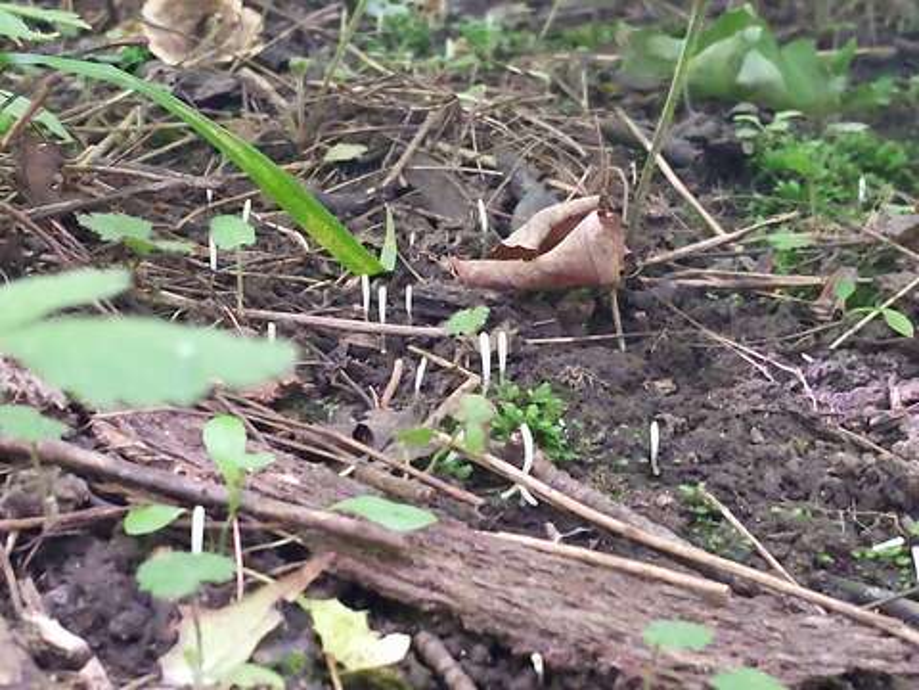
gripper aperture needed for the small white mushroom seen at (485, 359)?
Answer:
0.1 inches
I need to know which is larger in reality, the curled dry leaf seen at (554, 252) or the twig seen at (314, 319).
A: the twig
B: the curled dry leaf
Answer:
A
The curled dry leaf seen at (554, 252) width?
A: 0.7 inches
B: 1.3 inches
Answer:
B
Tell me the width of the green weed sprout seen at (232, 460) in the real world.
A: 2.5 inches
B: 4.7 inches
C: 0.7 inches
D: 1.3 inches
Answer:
C
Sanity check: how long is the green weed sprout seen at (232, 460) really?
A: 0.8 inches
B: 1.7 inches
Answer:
B
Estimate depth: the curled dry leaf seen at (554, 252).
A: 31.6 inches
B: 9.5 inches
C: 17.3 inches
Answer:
A
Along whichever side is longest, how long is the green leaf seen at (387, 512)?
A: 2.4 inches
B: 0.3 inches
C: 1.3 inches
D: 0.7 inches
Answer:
C
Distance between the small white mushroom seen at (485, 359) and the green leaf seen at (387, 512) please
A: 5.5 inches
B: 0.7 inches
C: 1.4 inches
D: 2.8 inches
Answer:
A
